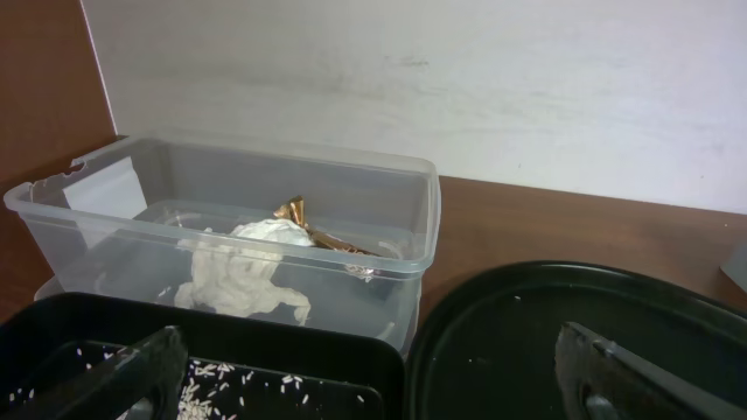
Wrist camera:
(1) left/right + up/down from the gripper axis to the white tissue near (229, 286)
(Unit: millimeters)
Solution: 121 mm to the left, 124 mm down
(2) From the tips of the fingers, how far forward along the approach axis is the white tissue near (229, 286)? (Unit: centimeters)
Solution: 18.6 cm
